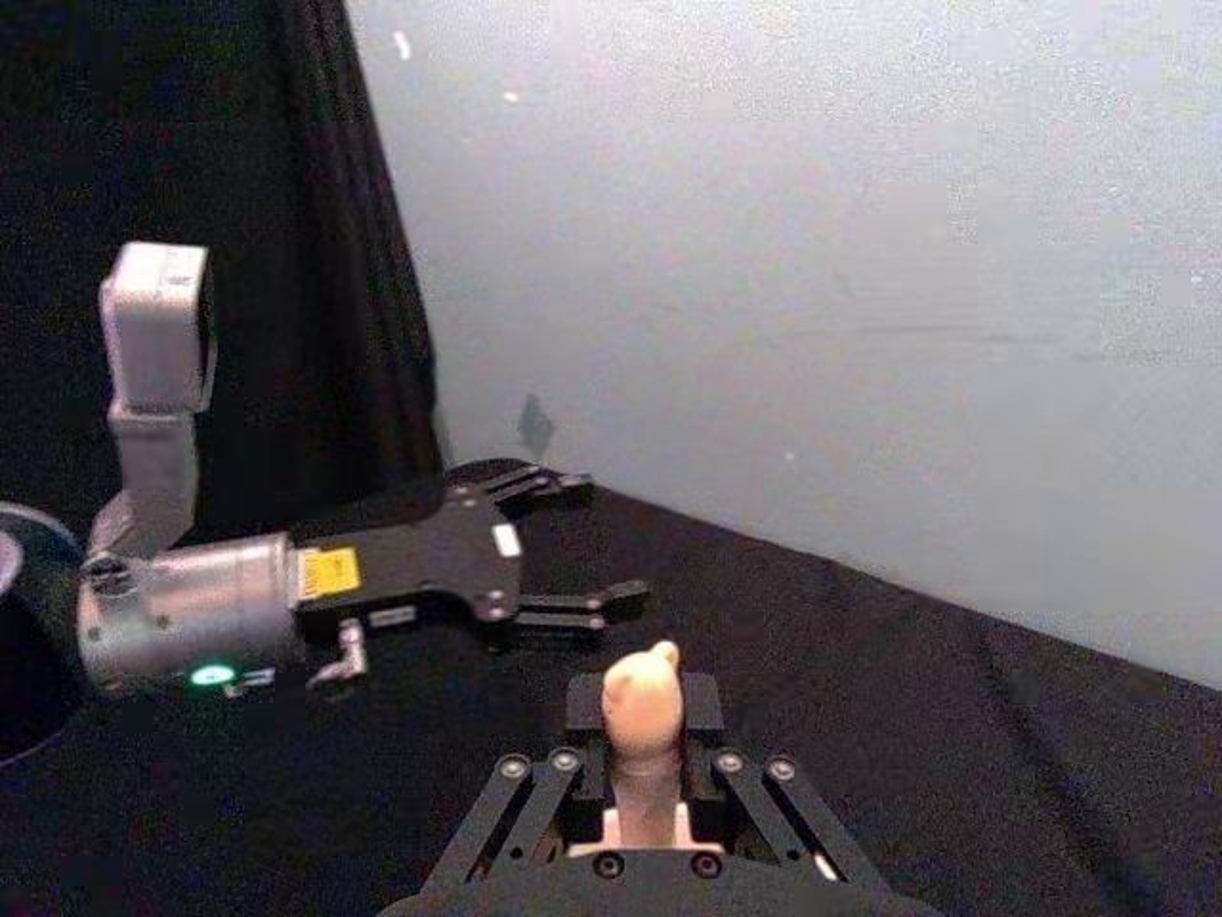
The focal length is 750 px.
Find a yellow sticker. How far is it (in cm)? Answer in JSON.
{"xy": [329, 572], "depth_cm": 32.2}
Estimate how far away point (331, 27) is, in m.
0.837
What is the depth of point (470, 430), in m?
0.933
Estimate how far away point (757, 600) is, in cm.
51.9
